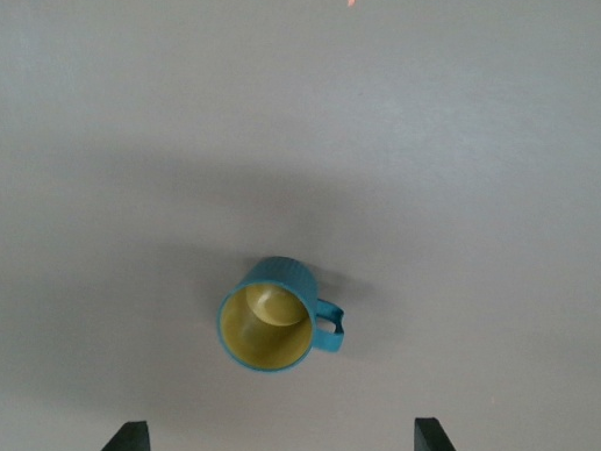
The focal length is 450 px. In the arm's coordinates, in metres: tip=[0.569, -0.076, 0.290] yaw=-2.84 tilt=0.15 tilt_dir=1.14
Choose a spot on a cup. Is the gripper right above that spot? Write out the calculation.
Cup: at (272, 315)
Spot straight below the gripper: (326, 258)
Error right in the picture: about -0.055 m
Error up in the picture: about -0.059 m
Picture right, in the arm's axes = (cos(yaw), sin(yaw)) = (cos(-2.84), sin(-2.84)) = (-0.955, -0.297)
Picture up, in the arm's axes = (-sin(yaw), cos(yaw)) = (0.297, -0.955)
Move = error right * picture right + error up * picture up = -0.055 * (-0.955, -0.297) + (-0.059) * (0.297, -0.955) = (0.035, 0.073) m
Goal = tip + move = (0.569, -0.076) + (0.035, 0.073) = (0.604, -0.003) m
Length of the move = sqrt(0.035^2 + 0.073^2) = 0.081 m
Lined up (within 0.02 m)? 0.081 >= 0.02, so no
